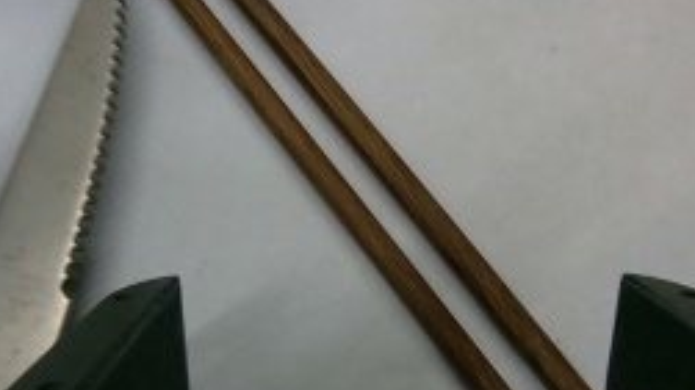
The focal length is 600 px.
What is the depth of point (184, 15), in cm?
12.6
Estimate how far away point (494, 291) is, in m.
0.129
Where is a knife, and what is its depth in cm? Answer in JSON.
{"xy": [42, 255], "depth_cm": 11.2}
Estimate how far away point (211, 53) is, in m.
0.127
